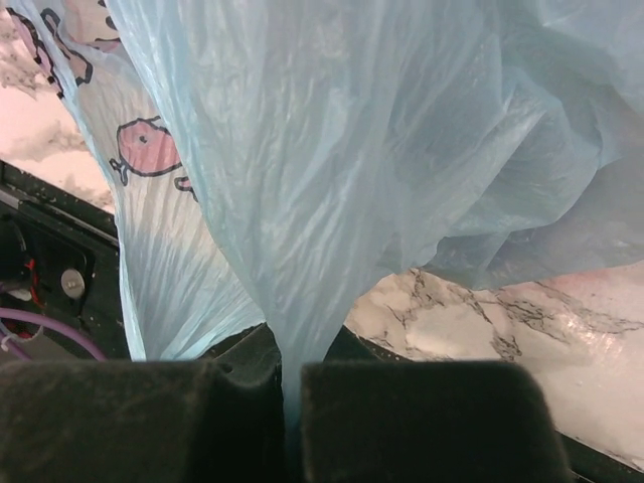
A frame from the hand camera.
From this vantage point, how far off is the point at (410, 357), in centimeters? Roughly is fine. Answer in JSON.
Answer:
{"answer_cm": 27}
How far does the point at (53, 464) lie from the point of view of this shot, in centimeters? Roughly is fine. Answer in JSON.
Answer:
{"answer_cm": 3}
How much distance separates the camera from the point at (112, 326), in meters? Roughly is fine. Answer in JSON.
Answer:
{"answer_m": 0.36}
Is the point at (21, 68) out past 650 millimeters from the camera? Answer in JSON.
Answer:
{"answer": false}
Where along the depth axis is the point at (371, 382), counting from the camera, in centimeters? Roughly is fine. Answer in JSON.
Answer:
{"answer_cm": 3}
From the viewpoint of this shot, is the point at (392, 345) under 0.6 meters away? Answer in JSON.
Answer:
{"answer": true}
